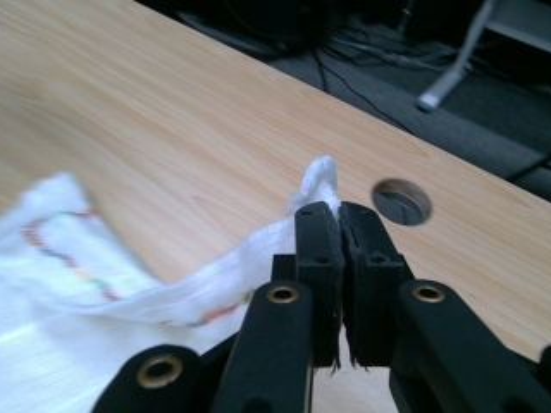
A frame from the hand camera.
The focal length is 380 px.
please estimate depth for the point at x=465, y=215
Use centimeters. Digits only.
28.5

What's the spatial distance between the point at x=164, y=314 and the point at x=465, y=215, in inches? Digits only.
9.1

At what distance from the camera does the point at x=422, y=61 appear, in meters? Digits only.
1.787

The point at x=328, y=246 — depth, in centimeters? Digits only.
8.2

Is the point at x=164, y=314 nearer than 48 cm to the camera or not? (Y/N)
Y

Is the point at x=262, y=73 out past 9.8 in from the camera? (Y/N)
Y

